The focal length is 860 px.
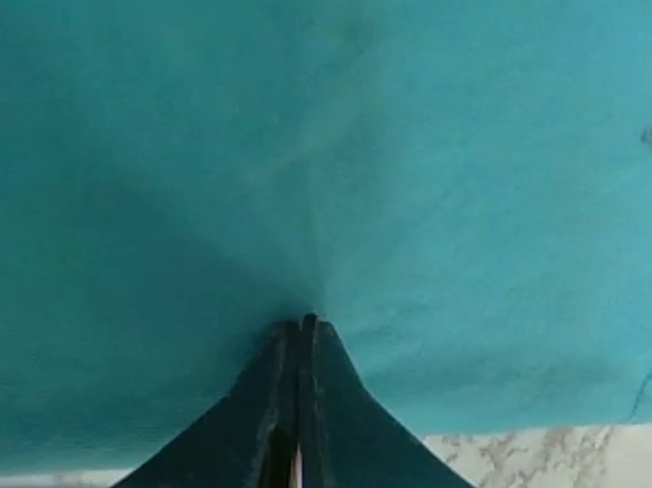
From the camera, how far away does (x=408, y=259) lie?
0.503 feet

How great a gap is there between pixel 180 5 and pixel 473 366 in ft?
0.340

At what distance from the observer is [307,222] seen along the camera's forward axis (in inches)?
5.40

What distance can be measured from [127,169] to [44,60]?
0.019 m

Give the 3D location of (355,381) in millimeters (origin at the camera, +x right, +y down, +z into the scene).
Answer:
(4, 19, 116)

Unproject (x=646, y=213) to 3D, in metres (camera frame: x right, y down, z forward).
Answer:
(0.070, -0.007, 0.190)

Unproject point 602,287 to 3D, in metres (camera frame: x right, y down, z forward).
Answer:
(0.062, 0.010, 0.195)

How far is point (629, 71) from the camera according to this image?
16.2 cm

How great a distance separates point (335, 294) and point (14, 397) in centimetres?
5.5

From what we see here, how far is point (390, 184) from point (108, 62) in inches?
2.11

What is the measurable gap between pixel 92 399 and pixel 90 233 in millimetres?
29

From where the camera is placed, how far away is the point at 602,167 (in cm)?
17.2

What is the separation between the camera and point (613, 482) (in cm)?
26.1

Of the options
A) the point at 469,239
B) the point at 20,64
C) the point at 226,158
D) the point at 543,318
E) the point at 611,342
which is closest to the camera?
the point at 20,64

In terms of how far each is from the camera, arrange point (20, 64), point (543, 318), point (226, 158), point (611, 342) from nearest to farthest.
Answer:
point (20, 64)
point (226, 158)
point (543, 318)
point (611, 342)

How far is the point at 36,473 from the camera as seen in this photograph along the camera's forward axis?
0.132 meters

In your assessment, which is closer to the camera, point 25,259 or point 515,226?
point 25,259

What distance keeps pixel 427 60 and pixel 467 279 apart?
4.8 cm

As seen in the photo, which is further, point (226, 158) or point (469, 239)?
point (469, 239)

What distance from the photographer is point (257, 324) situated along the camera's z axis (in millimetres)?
142

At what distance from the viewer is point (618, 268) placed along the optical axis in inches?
7.64

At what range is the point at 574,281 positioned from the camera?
18.7 centimetres

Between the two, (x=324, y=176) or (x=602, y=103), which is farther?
(x=602, y=103)
